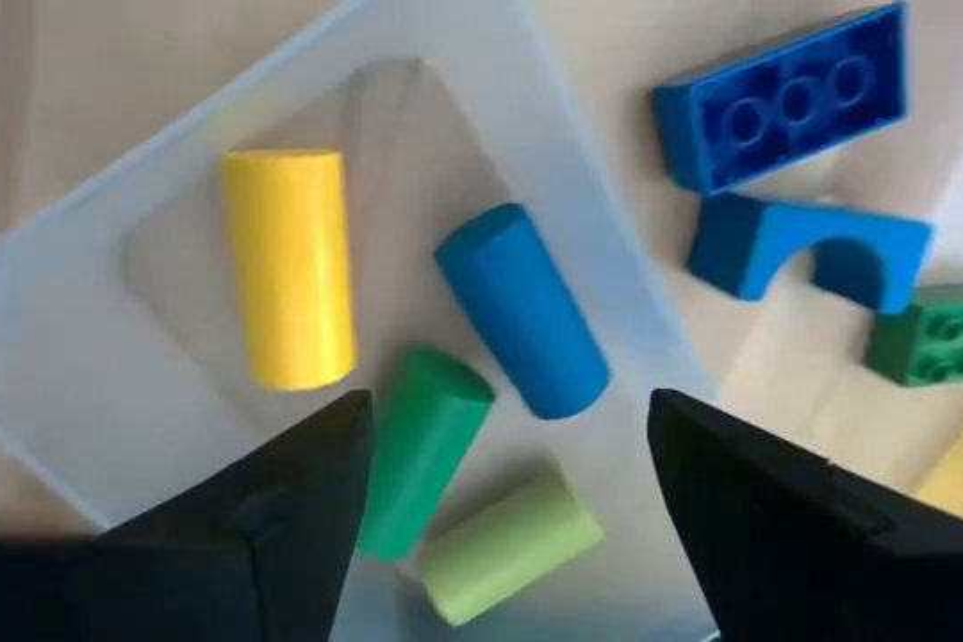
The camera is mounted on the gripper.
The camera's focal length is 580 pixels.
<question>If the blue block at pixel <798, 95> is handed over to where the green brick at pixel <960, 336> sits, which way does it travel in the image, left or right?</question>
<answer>right</answer>
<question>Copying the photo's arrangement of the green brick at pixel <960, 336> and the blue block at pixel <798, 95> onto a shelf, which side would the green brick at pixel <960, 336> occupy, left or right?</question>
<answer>right</answer>
